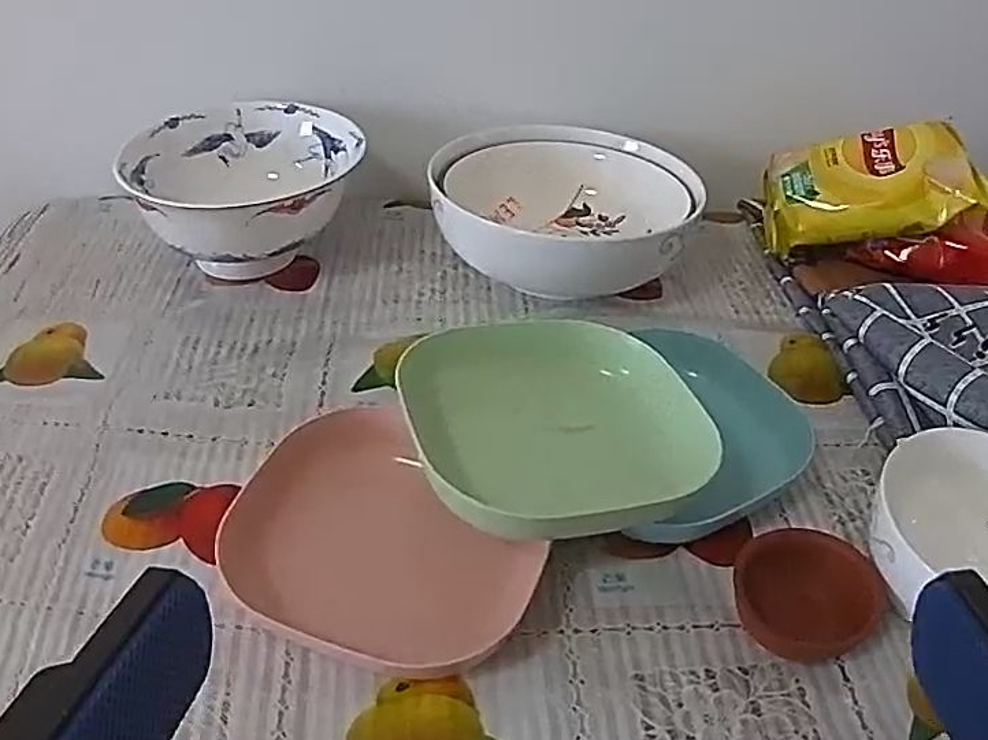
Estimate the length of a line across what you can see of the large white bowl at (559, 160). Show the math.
Physical size: about 18.8 cm
Opposite edges: (434, 212), (701, 212)
Size in pixels = 701 - 434 = 267 px
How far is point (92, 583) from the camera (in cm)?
33.8
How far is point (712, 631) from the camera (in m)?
0.363
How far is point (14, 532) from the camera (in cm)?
35.0
